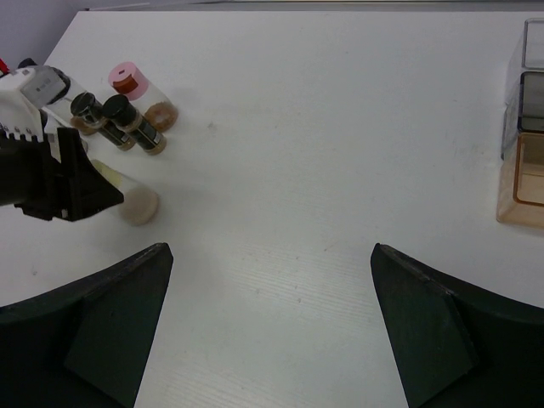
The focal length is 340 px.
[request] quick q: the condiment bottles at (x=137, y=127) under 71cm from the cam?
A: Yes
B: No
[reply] A: Yes
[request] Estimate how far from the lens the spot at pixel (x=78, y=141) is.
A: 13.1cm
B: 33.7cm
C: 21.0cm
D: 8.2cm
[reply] B: 33.7cm
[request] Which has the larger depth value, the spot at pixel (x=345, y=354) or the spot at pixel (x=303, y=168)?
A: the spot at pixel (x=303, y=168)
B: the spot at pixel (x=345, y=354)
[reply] A: the spot at pixel (x=303, y=168)
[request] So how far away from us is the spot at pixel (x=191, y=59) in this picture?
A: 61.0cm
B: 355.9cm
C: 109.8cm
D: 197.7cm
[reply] A: 61.0cm
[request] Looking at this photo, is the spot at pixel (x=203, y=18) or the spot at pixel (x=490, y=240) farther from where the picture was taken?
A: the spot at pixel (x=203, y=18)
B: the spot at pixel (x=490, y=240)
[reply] A: the spot at pixel (x=203, y=18)
